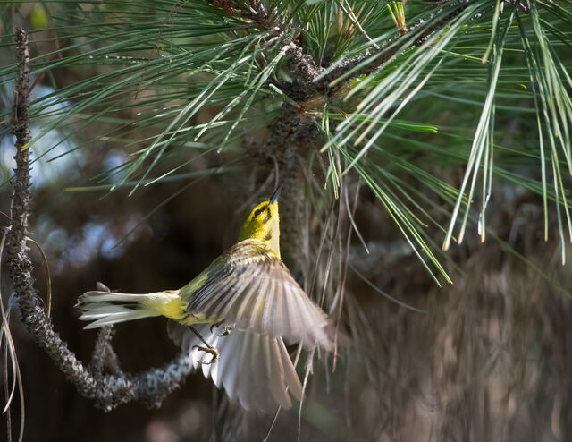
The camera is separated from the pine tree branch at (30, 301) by 34.4 centimeters.
